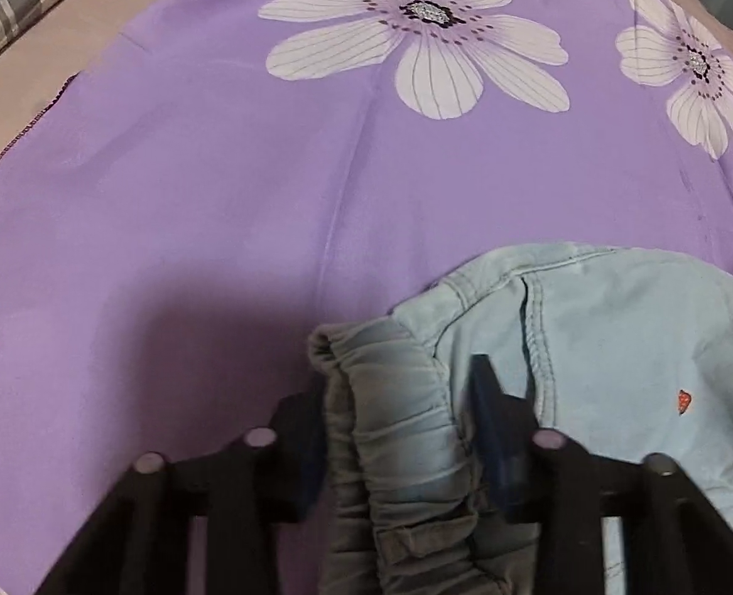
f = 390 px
1. What distance separates the elastic waistband @ (x=402, y=424) from the camera?
That's 3.9 in.
2. Work out how far the purple flowered sheet @ (x=208, y=186) is from the camera's viewpoint.
That's 5.6 in.
3. I'm trying to figure out if point (x=577, y=455) or point (x=576, y=144) is closer to the camera. Which?
The nearer one is point (x=577, y=455).
4. Could you check which is nearer to the camera, point (x=370, y=140) or point (x=303, y=16)?
Closer: point (x=370, y=140)
5. Distance of point (x=420, y=471) relative to the elastic waistband @ (x=402, y=424)?
Around 0.5 in, point to point.
6. From this vantage point, how far off is point (x=238, y=455)?
3.0 in, roughly.
